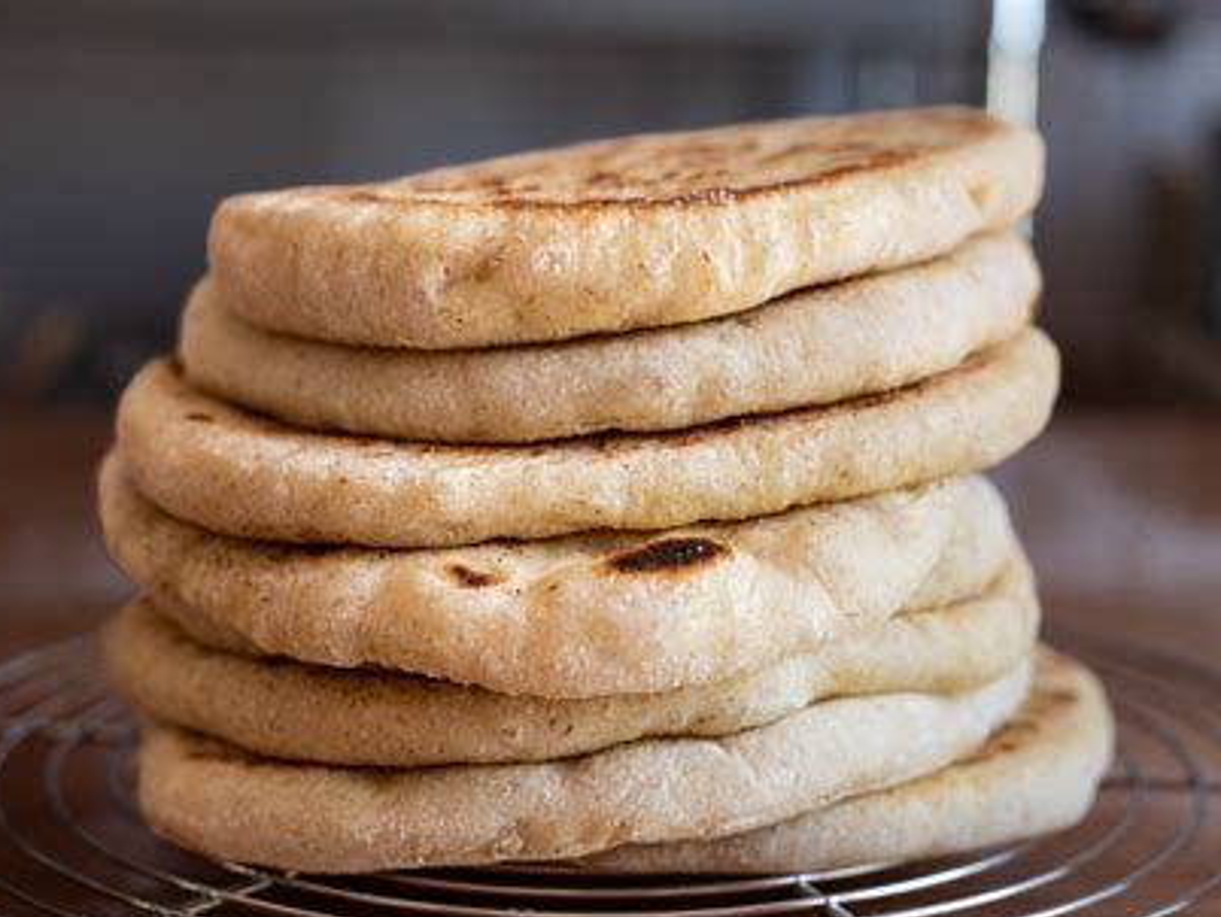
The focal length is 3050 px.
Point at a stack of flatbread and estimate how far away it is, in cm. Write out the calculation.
Location: (602, 511)
Edges: (138, 575), (1040, 429)
Size in pixels = sqrt((1040 - 138)^2 + (575 - 429)^2) = 914 px
Physical size ≈ 16.6 cm
Depth = focal length * physical size / size in pixels = 3050 * 16.6 / 914 = 55.4 cm
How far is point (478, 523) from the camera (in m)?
0.538
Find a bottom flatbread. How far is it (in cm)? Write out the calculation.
Location: (557, 790)
Edges: (156, 827), (1019, 705)
Size in pixels = sqrt((1019 - 156)^2 + (827 - 705)^2) = 872 px
Physical size ≈ 15.7 cm
Depth = focal length * physical size / size in pixels = 3050 * 15.7 / 872 = 54.9 cm
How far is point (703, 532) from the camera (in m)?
0.547
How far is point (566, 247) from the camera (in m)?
0.539
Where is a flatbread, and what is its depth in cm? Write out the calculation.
Location: (566, 478)
Edges: (147, 487), (1040, 423)
Size in pixels = sqrt((1040 - 147)^2 + (487 - 423)^2) = 895 px
Physical size ≈ 16.1 cm
Depth = focal length * physical size / size in pixels = 3050 * 16.1 / 895 = 54.9 cm
